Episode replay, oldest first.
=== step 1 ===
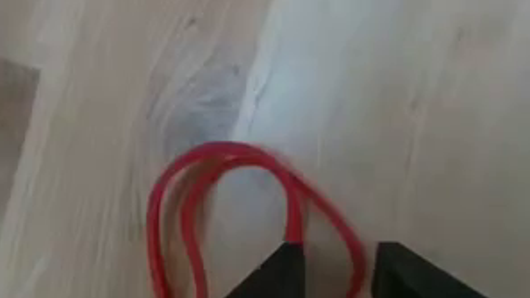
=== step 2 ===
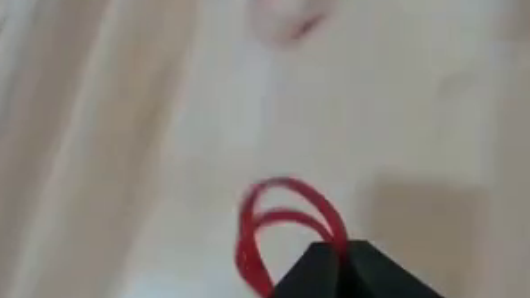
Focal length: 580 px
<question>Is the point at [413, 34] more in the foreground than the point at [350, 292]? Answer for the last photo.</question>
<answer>nope</answer>
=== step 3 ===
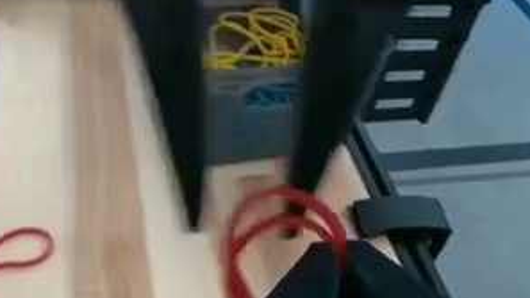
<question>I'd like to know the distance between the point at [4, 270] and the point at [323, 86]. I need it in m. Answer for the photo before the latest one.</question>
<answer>~0.153 metres</answer>
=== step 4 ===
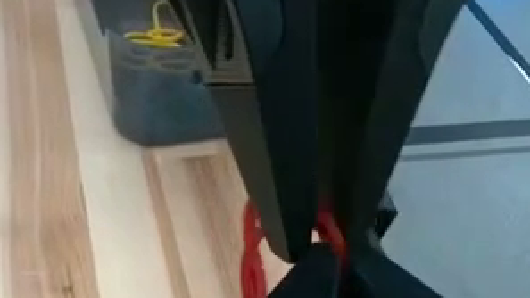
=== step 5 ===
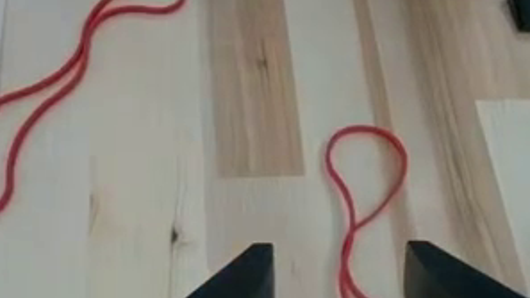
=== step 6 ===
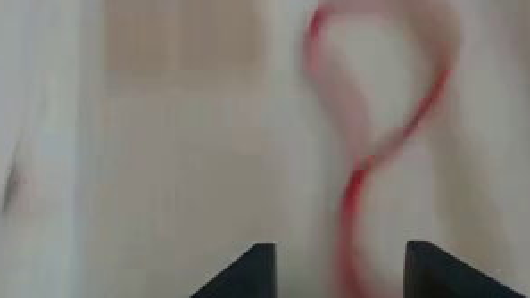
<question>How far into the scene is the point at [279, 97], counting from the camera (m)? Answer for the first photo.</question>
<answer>~0.112 metres</answer>
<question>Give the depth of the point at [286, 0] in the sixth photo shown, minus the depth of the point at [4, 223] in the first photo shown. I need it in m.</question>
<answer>0.022 metres</answer>
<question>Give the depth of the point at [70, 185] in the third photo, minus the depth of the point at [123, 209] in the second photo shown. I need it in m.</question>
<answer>0.105 metres</answer>
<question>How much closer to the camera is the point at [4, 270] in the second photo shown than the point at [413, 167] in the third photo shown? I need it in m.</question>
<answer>1.360 metres</answer>
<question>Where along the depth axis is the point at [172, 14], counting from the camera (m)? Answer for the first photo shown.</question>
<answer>~0.116 metres</answer>
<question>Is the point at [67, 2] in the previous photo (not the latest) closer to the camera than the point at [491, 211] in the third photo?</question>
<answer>yep</answer>
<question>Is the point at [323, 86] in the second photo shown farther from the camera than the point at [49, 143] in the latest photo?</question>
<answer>yep</answer>
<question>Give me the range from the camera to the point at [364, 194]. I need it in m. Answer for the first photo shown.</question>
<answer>~0.108 metres</answer>
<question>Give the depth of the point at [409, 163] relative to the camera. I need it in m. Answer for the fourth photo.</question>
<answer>~1.634 metres</answer>
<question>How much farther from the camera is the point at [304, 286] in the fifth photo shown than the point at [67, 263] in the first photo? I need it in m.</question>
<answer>0.106 metres</answer>
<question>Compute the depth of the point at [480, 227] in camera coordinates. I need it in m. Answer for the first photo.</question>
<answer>~0.104 metres</answer>
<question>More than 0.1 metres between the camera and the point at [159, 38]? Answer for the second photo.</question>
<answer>yep</answer>
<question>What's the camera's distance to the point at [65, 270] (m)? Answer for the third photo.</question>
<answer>~0.305 metres</answer>
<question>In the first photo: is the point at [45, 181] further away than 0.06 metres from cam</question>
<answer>yep</answer>
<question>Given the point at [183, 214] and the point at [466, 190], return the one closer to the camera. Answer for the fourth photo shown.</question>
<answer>the point at [183, 214]</answer>
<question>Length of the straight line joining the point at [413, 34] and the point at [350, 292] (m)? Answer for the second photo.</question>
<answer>~0.190 metres</answer>
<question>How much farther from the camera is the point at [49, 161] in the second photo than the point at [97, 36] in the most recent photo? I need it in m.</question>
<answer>0.116 metres</answer>
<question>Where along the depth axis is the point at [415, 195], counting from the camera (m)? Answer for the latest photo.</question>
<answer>~0.123 metres</answer>
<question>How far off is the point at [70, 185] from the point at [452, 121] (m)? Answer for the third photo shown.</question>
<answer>~1.584 metres</answer>
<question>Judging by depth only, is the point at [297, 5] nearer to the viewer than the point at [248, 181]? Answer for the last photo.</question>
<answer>nope</answer>
